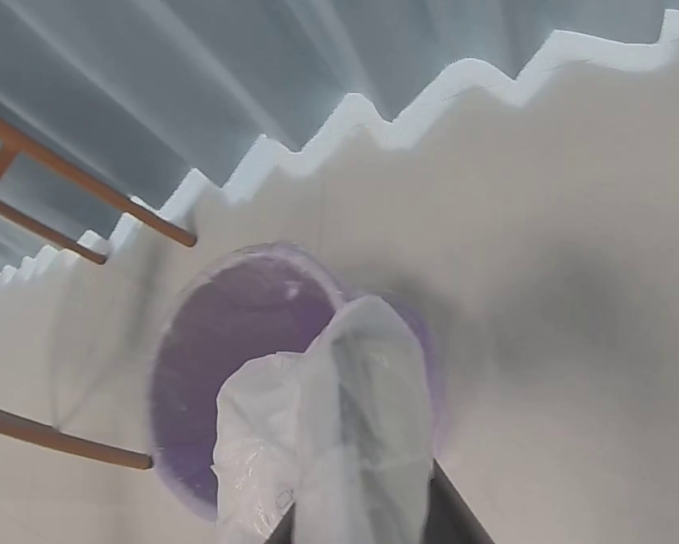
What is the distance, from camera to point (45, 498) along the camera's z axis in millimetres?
780

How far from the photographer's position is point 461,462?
1.446 ft

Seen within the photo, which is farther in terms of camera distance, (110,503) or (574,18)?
(110,503)

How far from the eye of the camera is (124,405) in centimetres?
75.4

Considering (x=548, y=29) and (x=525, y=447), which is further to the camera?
(x=548, y=29)

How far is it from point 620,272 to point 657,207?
10.5cm

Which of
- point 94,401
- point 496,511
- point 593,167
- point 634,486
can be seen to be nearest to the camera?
point 634,486

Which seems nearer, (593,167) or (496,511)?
(496,511)

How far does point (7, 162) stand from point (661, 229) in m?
0.921

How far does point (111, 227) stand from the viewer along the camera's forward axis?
38.37 inches

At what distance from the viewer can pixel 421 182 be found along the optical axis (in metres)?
0.626

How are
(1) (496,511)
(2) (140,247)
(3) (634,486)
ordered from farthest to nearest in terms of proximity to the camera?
(2) (140,247), (1) (496,511), (3) (634,486)

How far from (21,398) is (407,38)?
4.149ft

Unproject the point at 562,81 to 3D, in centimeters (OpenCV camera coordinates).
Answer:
(35.6, -30.5, 57.2)

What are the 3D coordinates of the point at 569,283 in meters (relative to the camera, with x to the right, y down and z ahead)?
(0.276, 0.016, 0.457)

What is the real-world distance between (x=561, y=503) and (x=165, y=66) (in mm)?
823

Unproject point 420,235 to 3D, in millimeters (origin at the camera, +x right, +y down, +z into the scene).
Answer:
(115, -52, 588)

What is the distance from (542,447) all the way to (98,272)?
3.393 feet

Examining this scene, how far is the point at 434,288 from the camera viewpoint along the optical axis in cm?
54.4

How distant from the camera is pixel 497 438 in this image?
433mm

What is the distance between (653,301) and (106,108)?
36.80 inches

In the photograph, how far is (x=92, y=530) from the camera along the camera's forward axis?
0.676m

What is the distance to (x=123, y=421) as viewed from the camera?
2.420 ft
